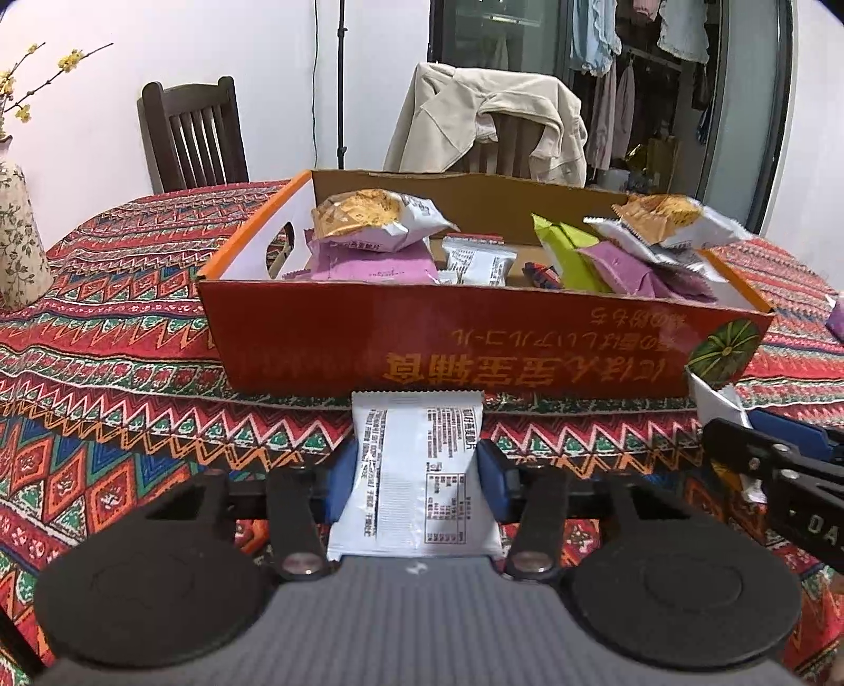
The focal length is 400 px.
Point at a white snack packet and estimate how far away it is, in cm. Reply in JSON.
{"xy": [479, 263], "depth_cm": 30.0}
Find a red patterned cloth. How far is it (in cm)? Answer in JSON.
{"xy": [118, 401], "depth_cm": 18.5}
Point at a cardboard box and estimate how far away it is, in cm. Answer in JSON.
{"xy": [283, 336], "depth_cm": 17.4}
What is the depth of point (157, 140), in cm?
58.3
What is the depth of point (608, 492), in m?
0.09
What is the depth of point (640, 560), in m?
0.05
